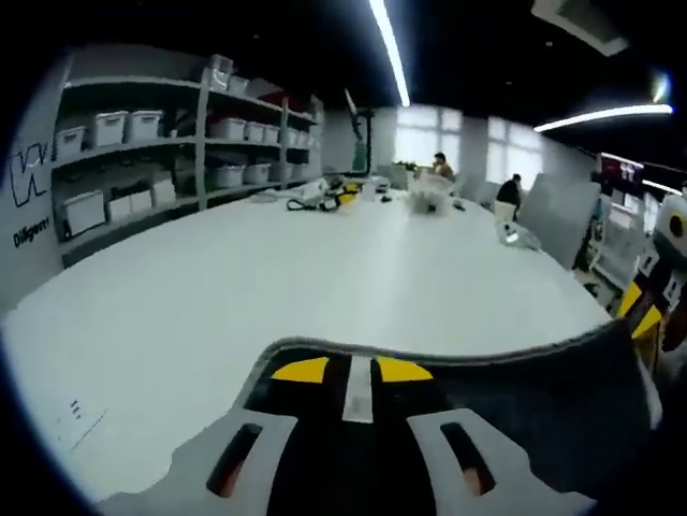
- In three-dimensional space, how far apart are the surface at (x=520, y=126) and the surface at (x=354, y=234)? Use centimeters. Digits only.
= 662.1
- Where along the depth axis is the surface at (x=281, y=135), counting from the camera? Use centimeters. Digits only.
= 273.2
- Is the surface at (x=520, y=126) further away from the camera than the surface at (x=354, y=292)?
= Yep
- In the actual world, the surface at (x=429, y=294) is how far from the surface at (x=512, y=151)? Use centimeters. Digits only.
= 643.7
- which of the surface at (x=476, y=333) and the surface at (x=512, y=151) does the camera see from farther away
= surface at (x=512, y=151)
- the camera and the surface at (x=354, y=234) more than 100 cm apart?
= Nope
